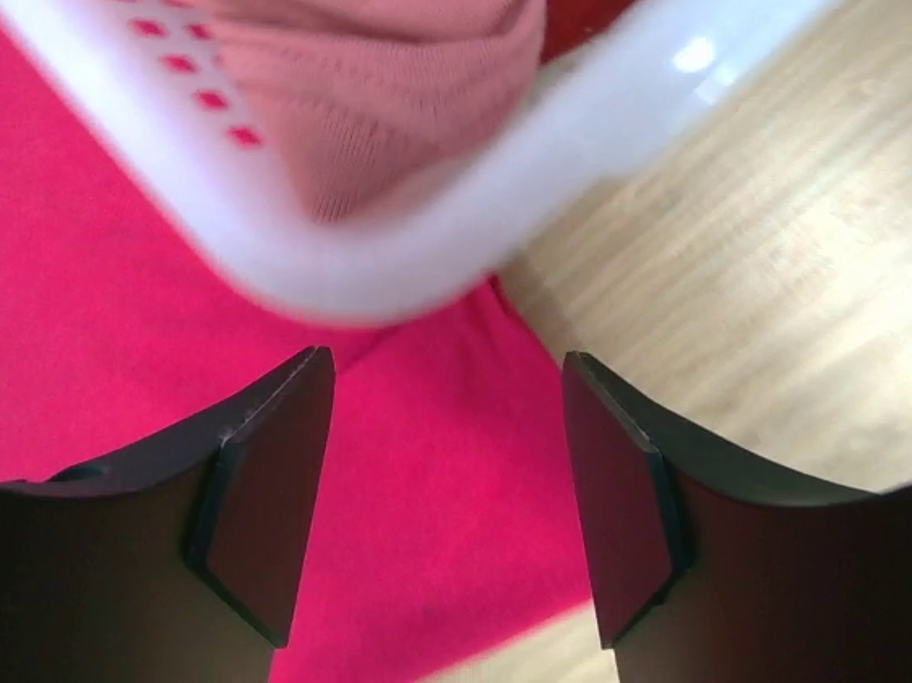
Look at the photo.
To put the cloth at (86, 333) dead centre, is aiming the camera a bit more to the right the correct fix?

no

Which half, bottom or top, does the cloth at (86, 333) occupy after the frame is given a three-quarter turn anticlockwise?

top

